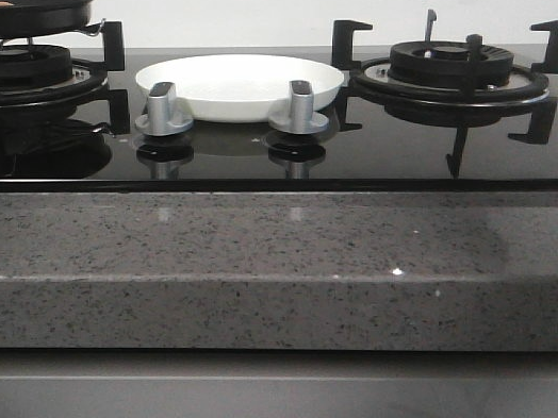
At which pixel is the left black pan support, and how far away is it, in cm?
(89, 92), 49.3 cm
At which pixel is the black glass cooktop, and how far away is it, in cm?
(121, 139), 84.2 cm
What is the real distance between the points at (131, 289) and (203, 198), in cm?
9.0
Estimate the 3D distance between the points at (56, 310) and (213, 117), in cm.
20.5
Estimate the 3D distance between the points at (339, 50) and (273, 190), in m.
0.277
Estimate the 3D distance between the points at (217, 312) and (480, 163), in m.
0.752
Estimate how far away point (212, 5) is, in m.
0.765
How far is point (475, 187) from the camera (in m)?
0.307
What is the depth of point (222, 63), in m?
0.550
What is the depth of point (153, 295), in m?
0.236
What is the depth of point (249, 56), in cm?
55.0
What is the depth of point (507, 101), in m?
0.443
